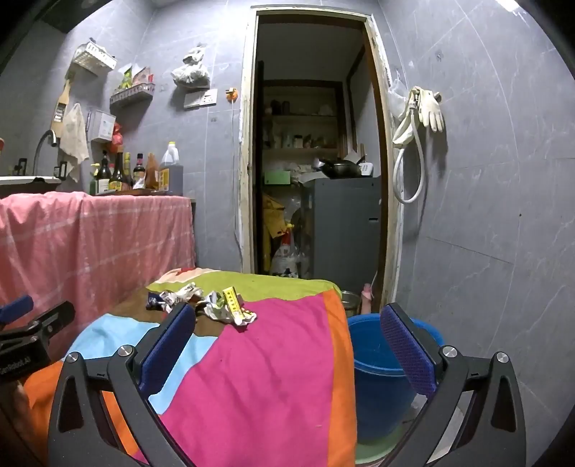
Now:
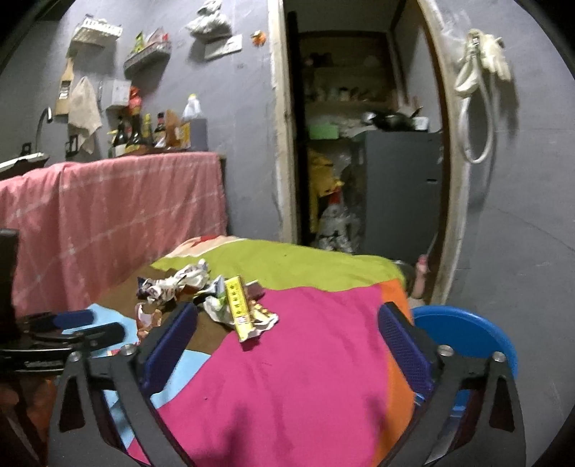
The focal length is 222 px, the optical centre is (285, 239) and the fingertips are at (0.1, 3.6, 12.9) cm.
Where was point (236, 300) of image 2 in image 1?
[232, 301]
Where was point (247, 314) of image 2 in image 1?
[240, 310]
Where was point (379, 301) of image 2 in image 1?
[323, 304]
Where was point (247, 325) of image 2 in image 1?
[240, 316]
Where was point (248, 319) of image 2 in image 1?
[240, 313]
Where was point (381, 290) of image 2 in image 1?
[323, 297]
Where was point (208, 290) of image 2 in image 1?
[205, 301]
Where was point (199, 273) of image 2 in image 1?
[197, 289]
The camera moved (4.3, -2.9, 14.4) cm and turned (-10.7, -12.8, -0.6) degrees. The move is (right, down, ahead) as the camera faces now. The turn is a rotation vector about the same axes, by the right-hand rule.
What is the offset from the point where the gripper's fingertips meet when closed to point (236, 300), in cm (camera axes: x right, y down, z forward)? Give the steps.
Same point in image 1: (232, 301)
Lens distortion: small
With the camera's turn undone = (232, 301) rotated by (10.7, 12.8, 0.6) degrees = (283, 257)
Parallax in x = 283 - 236 = 47 px
Pixels from centre = 283 - 285 = -2 px
Depth = (focal length * move right - pixels from centre * move ahead) / parallax = (222 * 4.3 - (-2) * 14.4) / 47 = (954.6 - (-28.8)) / 47 = 983.4 / 47 = 20.9 cm
Right of the camera: about -4.8 cm
Down from the camera: about 6.0 cm
From the fingertips = (right, down, depth) - fingertips = (-4.8, 6.0, 20.9) - (0.1, 3.6, 12.9) = (-4.9, 2.4, 8.0) cm
Is that point where the fingertips would close? no
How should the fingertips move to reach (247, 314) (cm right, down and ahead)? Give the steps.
Same point in image 1: (240, 310)
Lens distortion: small
With the camera's turn undone = (240, 310) rotated by (10.7, 12.8, 0.6) degrees = (291, 265)
Parallax in y = 265 - 314 = -49 px
Pixels from centre = 265 - 239 = 26 px
Depth = (focal length * move down - pixels from centre * move ahead) / parallax = (222 * (-2.9) - 26 * 14.4) / (-49) = (-643.8 - 374.4) / (-49) = -1018.2 / (-49) = 20.8 cm
Right of the camera: about -3.7 cm
Down from the camera: about 7.4 cm
From the fingertips = (right, down, depth) - fingertips = (-3.7, 7.4, 20.8) - (0.1, 3.6, 12.9) = (-3.8, 3.8, 7.9) cm
Is that point where the fingertips would close? no
